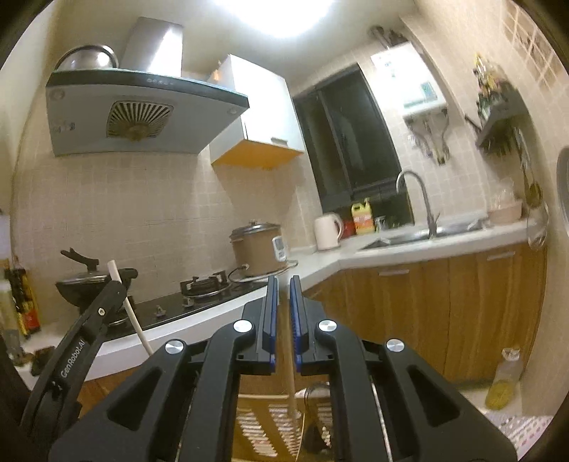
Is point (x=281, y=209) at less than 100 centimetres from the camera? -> No.
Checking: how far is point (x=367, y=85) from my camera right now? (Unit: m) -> Somewhere near 1.298 metres.
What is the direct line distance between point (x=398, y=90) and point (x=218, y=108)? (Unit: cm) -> It comes to 110.5 centimetres.
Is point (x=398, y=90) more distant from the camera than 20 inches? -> Yes.
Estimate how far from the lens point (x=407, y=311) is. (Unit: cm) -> Close to 83.2 centimetres.
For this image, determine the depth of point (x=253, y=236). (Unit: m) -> I'd say 1.040 metres.
